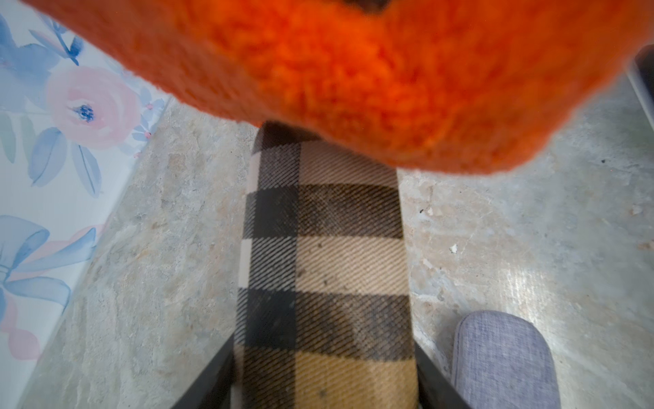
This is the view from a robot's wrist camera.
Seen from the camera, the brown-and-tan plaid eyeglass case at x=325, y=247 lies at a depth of 7.6 cm.
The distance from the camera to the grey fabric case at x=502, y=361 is 16.4 cm.
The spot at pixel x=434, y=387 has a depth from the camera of 7.5 cm.
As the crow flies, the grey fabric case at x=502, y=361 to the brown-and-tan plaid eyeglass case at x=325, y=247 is 18.0 cm.
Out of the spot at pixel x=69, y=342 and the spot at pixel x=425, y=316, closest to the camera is the spot at pixel x=425, y=316.
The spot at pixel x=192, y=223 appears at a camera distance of 34.2 cm.
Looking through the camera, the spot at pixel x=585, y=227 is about 21.0 cm away.
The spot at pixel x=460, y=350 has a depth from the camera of 17.9 cm.
